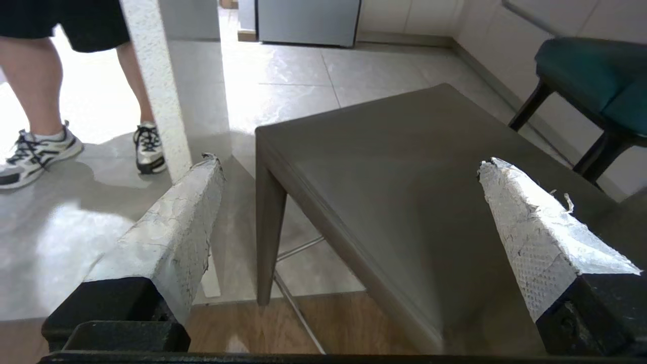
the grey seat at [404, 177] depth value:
0.435 m
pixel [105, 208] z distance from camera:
1.019 m
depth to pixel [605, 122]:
0.691 m
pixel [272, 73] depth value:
1.783 m
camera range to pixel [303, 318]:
0.852 m
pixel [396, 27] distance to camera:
2.188 m
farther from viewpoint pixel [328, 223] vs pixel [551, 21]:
pixel [551, 21]
